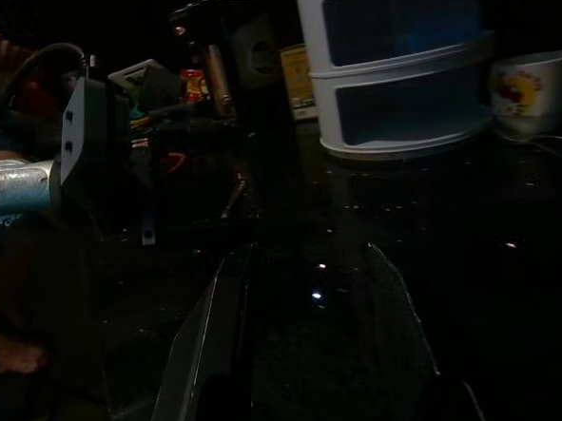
Question: Camera distance of the spot at pixel (288, 254), in cm? Leave out the unit.
Answer: 31.8

Question: Less than 30cm from the camera: is that where the spot at pixel (515, 118) is?
Answer: no

Question: farther from camera: the spot at pixel (208, 323) or the spot at pixel (318, 95)?
Answer: spot at pixel (318, 95)

